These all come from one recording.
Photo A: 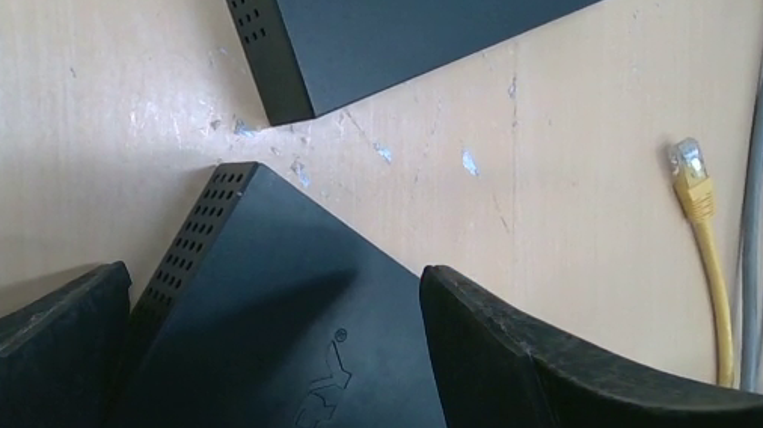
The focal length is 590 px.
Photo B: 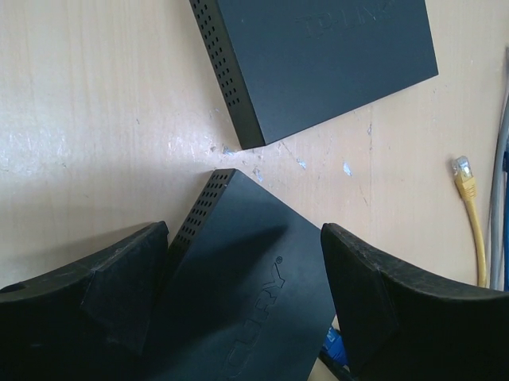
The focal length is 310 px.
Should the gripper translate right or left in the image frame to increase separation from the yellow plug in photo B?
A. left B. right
A.
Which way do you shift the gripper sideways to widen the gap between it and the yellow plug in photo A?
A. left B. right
A.
